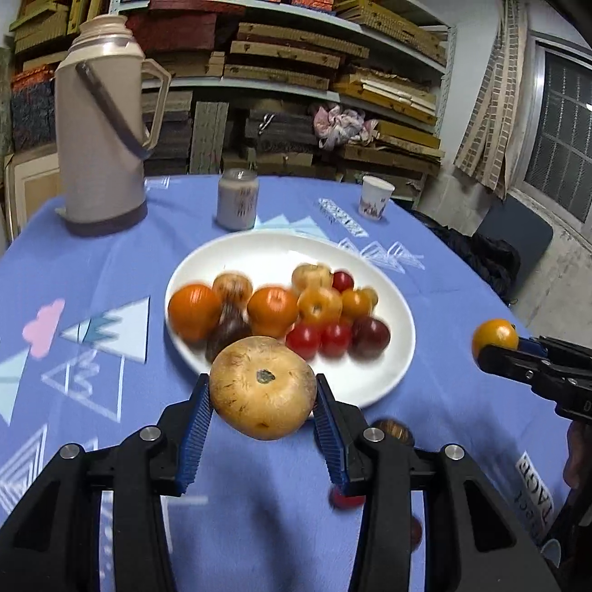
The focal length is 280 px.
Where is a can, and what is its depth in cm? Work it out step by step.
Pixel: (238, 201)
Edges: (217, 198), (257, 201)
Size in the image = sqrt((257 - 217)^2 + (201 - 198)^2) = 40 px
True size: about 6.2 cm
Depth = focal length * true size / size in the image = 280 * 6.2 / 40 = 43.4 cm
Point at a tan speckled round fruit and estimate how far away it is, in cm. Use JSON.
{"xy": [263, 387], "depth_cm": 10.0}
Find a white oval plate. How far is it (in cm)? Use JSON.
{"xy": [394, 364], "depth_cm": 23.9}
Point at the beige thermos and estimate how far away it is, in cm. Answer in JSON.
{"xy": [103, 123], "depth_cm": 28.3}
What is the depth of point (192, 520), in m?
0.145
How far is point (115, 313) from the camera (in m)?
0.277
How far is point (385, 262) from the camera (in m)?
0.424
